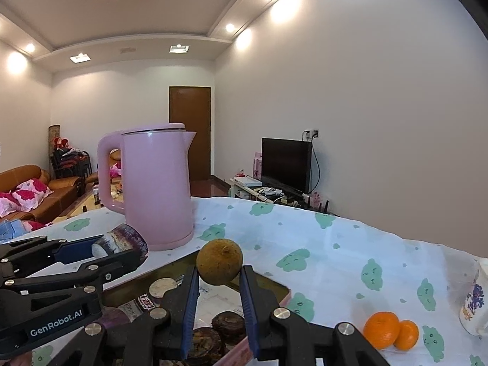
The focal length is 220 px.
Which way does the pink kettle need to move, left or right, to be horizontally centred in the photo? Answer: Right
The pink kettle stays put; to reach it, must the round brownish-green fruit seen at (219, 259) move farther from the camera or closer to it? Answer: Farther
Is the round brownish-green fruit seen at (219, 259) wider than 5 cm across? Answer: No
